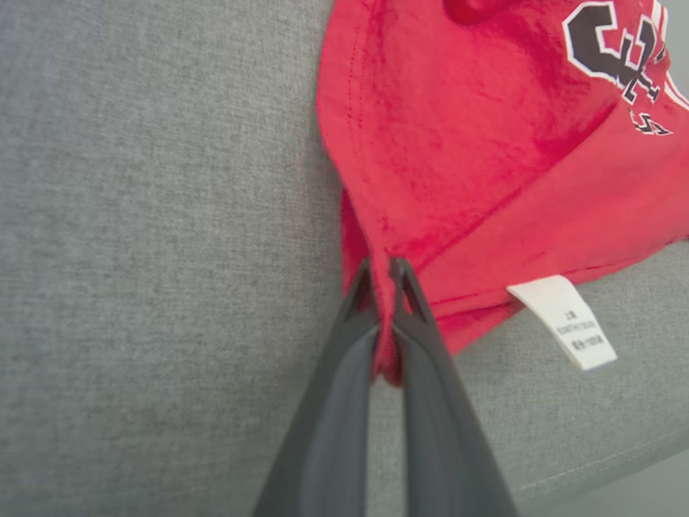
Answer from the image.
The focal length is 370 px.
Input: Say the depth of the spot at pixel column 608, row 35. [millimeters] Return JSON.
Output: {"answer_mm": 169}
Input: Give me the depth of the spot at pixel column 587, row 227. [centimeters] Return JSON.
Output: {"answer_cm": 16.3}
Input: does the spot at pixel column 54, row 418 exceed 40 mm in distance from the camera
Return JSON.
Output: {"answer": true}
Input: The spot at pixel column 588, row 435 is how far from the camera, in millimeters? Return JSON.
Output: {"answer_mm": 154}
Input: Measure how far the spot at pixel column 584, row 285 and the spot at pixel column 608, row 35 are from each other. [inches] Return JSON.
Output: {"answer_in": 5.1}
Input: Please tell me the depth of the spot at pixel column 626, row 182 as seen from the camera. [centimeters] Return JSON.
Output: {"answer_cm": 18.0}
